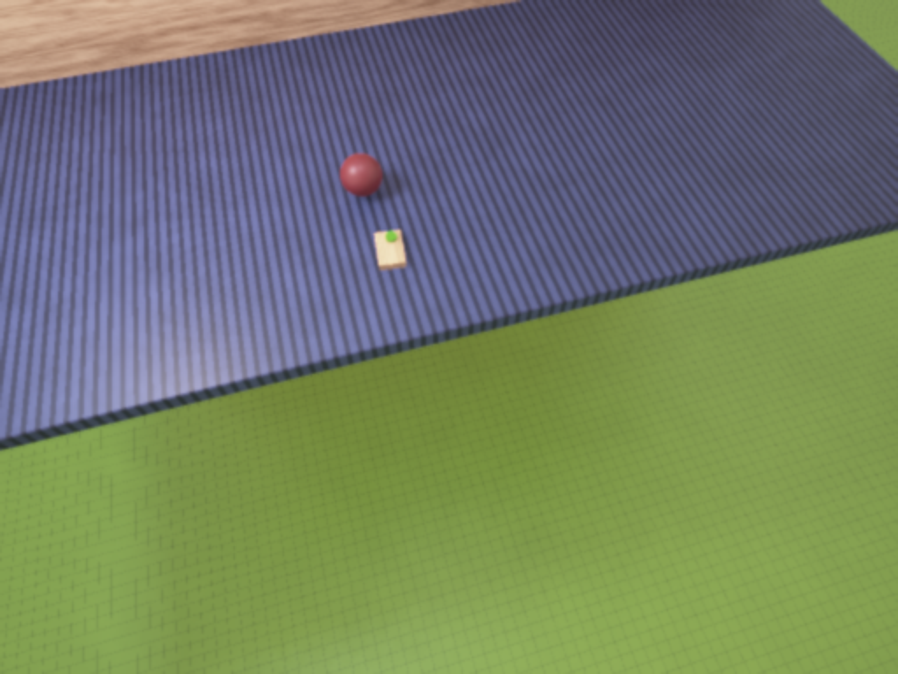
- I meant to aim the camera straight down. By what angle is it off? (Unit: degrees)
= 32
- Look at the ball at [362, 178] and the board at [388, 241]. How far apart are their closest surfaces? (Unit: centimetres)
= 7.5
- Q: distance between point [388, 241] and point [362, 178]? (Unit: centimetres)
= 11.1
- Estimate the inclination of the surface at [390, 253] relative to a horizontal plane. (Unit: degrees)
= 1
